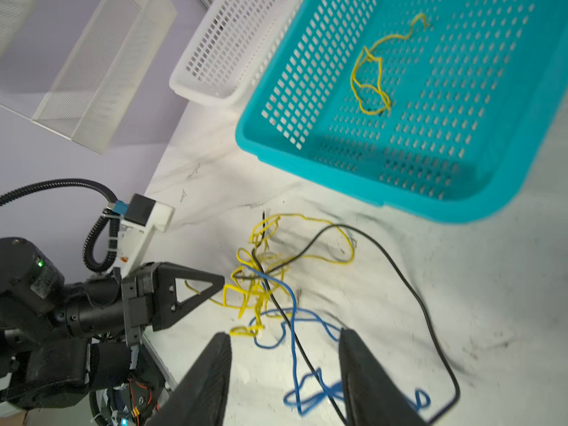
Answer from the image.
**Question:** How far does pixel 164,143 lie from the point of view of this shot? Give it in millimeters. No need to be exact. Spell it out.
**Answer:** six hundred sixty-nine millimetres

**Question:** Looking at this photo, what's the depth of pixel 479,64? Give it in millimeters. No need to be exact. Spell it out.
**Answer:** two hundred fifty-eight millimetres

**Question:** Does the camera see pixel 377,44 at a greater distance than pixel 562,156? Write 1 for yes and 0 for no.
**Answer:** 1

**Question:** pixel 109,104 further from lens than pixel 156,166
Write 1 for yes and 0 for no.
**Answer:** 0

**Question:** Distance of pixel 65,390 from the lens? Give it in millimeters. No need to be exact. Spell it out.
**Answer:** three hundred thirteen millimetres

